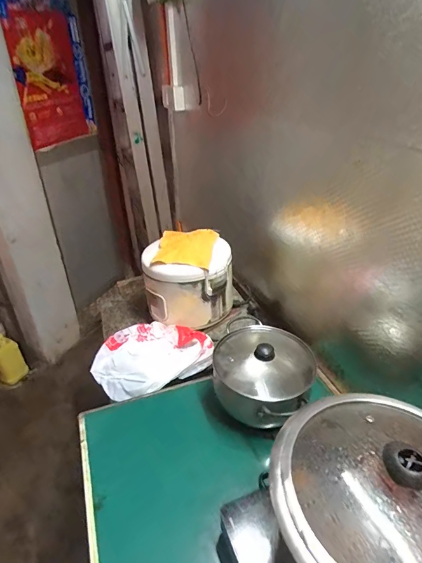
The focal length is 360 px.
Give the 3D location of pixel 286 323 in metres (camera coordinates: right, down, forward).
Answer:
(0.255, 0.142, 1.207)

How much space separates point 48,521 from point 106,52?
237.3cm

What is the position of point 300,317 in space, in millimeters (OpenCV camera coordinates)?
(301, 121, 1212)

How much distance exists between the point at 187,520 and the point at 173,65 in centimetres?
160.5

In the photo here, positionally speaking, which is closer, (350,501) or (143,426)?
(350,501)

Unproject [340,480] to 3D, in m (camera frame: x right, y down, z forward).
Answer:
(0.139, 0.214, 0.385)

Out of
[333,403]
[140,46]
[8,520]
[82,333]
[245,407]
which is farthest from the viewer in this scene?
[82,333]

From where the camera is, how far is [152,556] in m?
0.601

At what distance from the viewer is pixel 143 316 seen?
126.4 centimetres

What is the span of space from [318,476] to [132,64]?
192.6cm

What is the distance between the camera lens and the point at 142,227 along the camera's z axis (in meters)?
2.659

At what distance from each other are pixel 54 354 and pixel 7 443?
58.2 cm

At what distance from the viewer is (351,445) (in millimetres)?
420

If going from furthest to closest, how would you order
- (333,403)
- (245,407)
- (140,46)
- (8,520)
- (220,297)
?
(140,46) → (8,520) → (220,297) → (245,407) → (333,403)

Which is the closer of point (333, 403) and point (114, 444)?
point (333, 403)

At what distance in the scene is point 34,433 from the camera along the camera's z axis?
1791mm

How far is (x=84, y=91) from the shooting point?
2177 mm

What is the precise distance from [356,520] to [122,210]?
249.0 cm

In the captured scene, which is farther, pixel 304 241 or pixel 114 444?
pixel 304 241

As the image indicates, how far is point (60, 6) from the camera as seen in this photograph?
2.099 meters

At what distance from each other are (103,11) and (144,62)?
0.266m

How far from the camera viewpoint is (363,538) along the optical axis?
0.343m

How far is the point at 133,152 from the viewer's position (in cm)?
194.4
